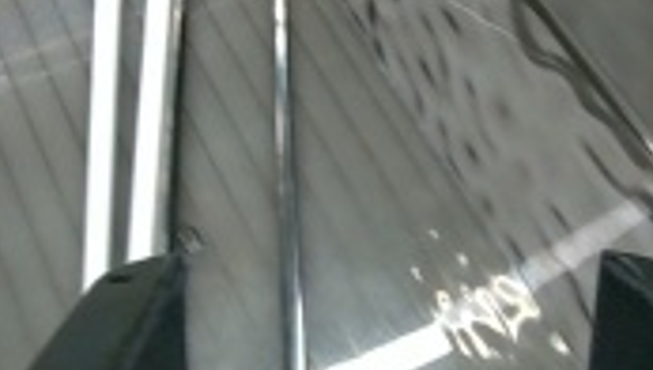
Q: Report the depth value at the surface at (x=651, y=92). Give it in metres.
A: About 0.222m.
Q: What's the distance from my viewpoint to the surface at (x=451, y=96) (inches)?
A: About 9.3in.
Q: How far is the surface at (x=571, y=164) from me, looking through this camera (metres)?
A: About 0.230m.
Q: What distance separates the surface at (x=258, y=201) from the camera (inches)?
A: About 8.8in.
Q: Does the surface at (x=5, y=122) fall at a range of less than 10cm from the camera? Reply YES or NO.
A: NO.
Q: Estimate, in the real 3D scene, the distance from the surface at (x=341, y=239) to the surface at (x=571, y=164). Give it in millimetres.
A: About 69mm.
